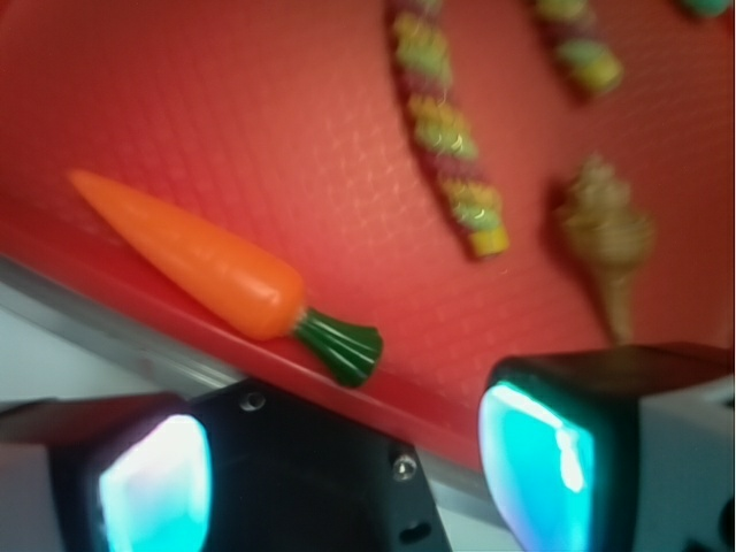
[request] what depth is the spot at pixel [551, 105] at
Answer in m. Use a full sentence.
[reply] From the viewpoint of this photo, the spot at pixel [551, 105] is 0.159 m away.
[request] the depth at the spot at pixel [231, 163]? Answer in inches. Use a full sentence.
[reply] From where the picture was taken, the spot at pixel [231, 163] is about 5.7 in away.
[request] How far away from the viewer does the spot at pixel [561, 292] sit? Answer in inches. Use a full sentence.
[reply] The camera sees the spot at pixel [561, 292] at a depth of 6.4 in.
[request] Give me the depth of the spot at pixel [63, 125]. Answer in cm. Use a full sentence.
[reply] In camera coordinates, the spot at pixel [63, 125] has a depth of 13.6 cm.
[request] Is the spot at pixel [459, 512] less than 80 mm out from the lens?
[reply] no
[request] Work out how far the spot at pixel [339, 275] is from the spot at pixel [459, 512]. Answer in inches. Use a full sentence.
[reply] A straight line from the spot at pixel [339, 275] to the spot at pixel [459, 512] would be 4.5 in long.
